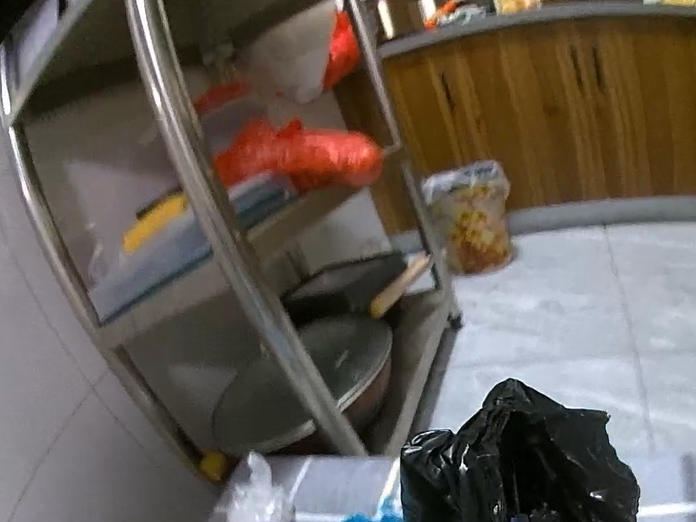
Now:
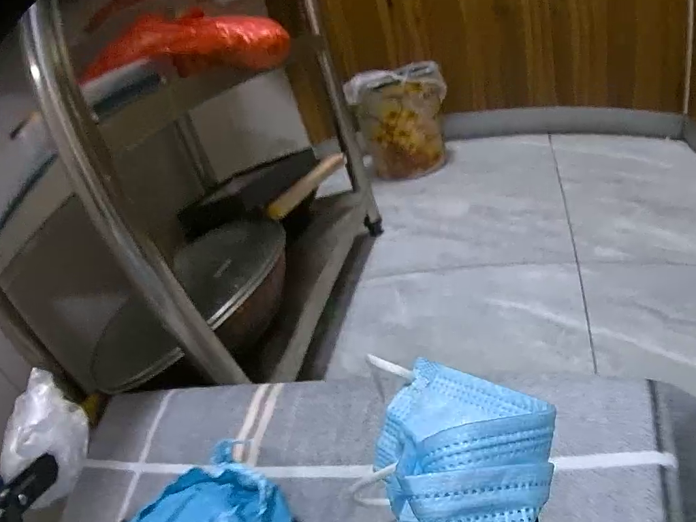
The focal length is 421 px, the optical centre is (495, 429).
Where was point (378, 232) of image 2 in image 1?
[459, 326]
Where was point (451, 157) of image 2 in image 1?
[517, 252]
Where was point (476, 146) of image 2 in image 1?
[539, 241]
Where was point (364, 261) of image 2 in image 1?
[449, 353]
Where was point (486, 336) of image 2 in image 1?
hidden
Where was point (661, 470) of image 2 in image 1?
[684, 519]
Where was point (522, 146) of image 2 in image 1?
[580, 239]
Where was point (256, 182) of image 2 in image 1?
[357, 282]
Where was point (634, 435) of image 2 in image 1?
[672, 494]
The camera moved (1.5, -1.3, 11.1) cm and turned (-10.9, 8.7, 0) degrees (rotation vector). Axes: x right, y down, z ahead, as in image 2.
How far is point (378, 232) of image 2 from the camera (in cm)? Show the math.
Match in image 1: (459, 326)
Lens distortion: too large to triangulate
Depth ≈ 80.5 cm
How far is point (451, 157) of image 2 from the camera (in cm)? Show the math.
Match in image 1: (517, 252)
Lens distortion: too large to triangulate
Depth ≈ 102.2 cm
